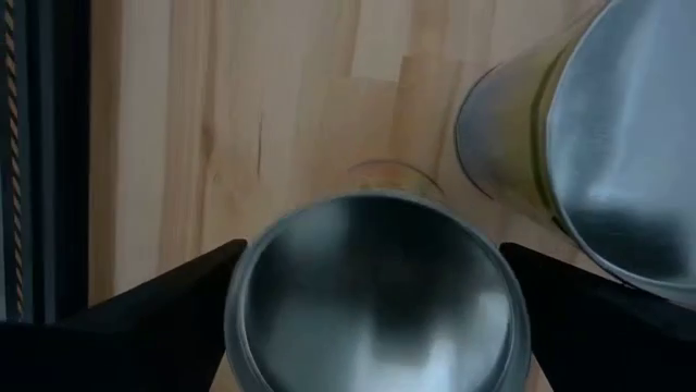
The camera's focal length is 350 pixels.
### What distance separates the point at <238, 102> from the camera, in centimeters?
It's about 16.6 cm away.

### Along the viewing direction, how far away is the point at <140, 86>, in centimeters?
Somewhere near 17.1 cm.

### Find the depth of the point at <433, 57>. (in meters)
0.153 m or so.

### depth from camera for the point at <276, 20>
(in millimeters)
I'd say 158 mm.

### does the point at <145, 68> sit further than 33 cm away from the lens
No

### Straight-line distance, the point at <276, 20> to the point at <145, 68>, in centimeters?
roughly 6.9 cm

